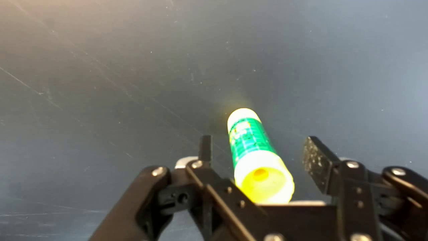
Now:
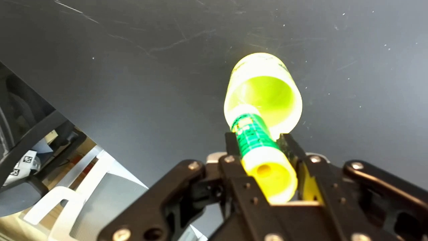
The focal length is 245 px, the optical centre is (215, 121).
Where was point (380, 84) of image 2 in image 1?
out of view
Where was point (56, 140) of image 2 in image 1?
out of view
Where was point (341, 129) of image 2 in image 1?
out of view
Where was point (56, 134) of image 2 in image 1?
out of view
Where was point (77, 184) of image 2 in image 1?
out of view
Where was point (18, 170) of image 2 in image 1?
out of view
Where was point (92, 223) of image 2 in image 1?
out of view
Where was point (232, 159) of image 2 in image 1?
on the gripper
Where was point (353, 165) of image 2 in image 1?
on the gripper
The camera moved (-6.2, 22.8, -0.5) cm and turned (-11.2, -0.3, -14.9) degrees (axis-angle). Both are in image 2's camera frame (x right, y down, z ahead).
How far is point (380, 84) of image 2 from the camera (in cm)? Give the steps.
Same point in image 1: out of view, so can't triangulate
Depth ≈ 34.0 cm
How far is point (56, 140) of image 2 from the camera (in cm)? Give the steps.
Same point in image 1: out of view, so can't triangulate
Depth ≈ 82.5 cm
